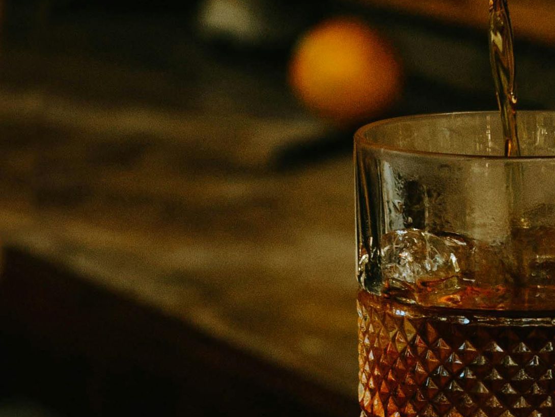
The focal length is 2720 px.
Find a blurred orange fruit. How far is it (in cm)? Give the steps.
Pixel: (345, 71)
Edges: (295, 49), (398, 95)
Apparent size = sqrt((398 - 295)^2 + (95 - 49)^2) = 113 px
Actual size ≈ 6.3 cm
Depth = focal length * actual size / apparent size = 2720 * 6.3 / 113 = 151.6 cm
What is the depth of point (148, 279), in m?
1.241
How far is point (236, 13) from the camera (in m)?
1.786
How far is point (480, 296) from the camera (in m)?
0.812
